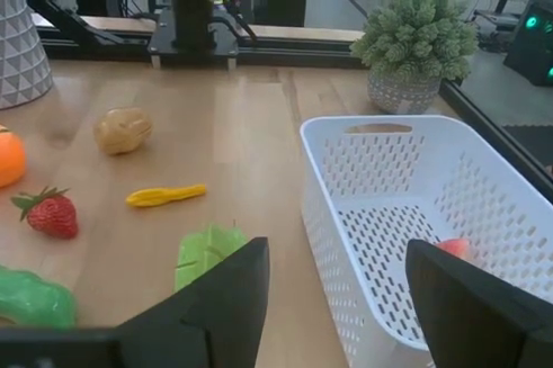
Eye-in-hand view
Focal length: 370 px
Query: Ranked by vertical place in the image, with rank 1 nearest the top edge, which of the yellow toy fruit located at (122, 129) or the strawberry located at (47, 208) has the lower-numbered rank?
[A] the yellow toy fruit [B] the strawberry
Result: [A]
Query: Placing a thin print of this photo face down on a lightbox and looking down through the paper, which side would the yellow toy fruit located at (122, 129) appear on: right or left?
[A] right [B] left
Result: [A]
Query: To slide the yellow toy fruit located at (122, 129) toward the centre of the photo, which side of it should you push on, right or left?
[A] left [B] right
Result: [A]
